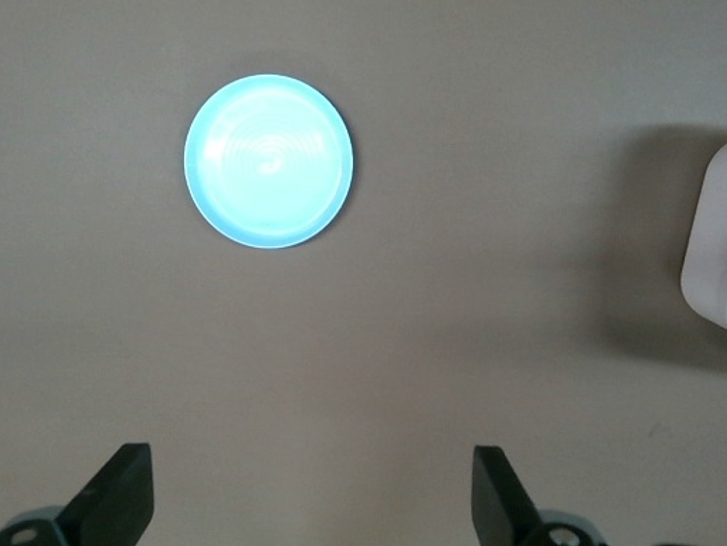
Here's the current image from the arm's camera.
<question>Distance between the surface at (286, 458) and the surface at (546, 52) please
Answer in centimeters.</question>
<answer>It comes to 54.1 cm.</answer>
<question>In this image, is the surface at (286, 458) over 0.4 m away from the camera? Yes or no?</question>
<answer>Yes</answer>
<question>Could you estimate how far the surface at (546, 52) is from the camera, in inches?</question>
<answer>The camera is 22.5 in from the surface at (546, 52).</answer>
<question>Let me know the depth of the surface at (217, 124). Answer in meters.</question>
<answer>Roughly 0.589 m from the viewpoint.</answer>
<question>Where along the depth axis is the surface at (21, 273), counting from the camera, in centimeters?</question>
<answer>Estimated at 63.0 cm.</answer>
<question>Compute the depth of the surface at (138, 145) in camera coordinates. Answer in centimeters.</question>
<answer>60.2 cm or so.</answer>
